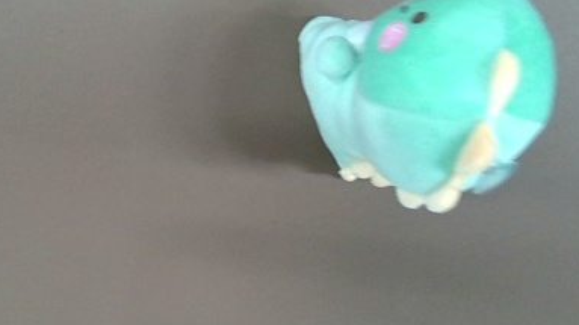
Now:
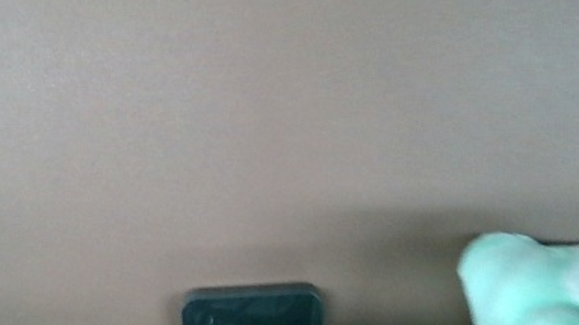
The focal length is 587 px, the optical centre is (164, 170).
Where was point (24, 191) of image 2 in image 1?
out of view
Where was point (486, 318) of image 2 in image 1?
[305, 57]
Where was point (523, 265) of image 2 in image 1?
[330, 25]
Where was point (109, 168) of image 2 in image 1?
out of view
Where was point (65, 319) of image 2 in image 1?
[37, 40]
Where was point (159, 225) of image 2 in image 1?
out of view
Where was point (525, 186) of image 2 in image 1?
out of view
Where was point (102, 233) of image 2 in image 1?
out of view
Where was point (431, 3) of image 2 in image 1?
out of view
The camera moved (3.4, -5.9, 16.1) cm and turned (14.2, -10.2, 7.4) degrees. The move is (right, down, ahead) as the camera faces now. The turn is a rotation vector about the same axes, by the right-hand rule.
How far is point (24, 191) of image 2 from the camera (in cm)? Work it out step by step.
Match in image 1: out of view, so can't triangulate
Estimated depth ≈ 32.3 cm
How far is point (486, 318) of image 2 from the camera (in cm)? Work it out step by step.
Match in image 1: (305, 57)
Lens distortion: small
With the camera's turn undone = (305, 57) rotated by (-14.2, 10.2, -7.4) degrees = (410, 177)
Parallax in y = 177 − 318 = -141 px
Pixels from centre = 177 − 170 = 7 px
Depth = (focal length × move down − pixels from centre × move ahead) / parallax = (587 × (-5.9) − 7 × 16.1) / (-141) = (-3463.3 − 112.7) / (-141) = -3576 / (-141) = 25.4 cm
